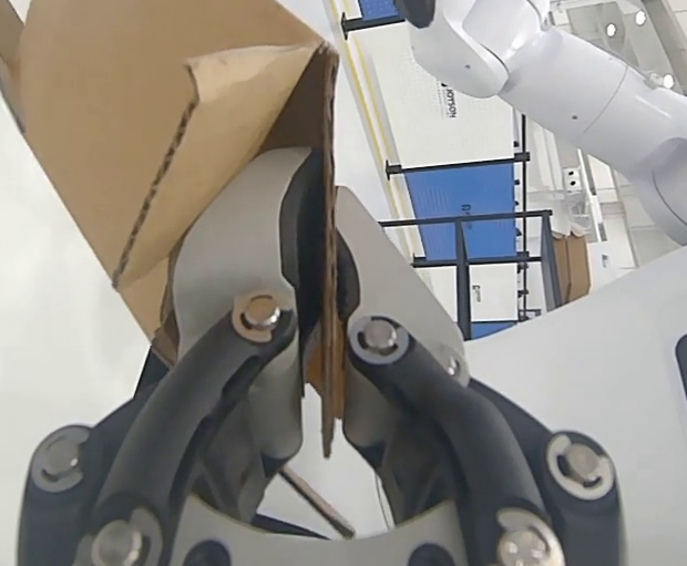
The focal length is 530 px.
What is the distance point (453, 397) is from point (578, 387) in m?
0.37

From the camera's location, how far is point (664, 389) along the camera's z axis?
14.49 inches

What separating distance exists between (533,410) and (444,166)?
11.694ft

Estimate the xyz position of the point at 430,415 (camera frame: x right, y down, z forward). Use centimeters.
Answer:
(1.2, 1.9, 7.9)

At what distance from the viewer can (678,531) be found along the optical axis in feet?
1.13

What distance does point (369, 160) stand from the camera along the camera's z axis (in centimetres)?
369.6

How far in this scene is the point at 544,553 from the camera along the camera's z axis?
0.06m

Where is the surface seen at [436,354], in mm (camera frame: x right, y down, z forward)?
(15, 12, 91)

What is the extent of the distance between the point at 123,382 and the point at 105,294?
0.07 metres

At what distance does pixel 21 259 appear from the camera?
31.2 cm

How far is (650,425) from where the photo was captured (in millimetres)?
366

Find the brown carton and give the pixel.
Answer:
[142, 90]

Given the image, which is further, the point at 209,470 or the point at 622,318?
the point at 622,318

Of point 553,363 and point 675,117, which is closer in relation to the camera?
point 553,363

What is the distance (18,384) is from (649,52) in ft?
21.37

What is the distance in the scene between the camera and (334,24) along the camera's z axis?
3.06 metres

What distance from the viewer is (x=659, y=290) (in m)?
0.40

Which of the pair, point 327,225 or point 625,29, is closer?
point 327,225
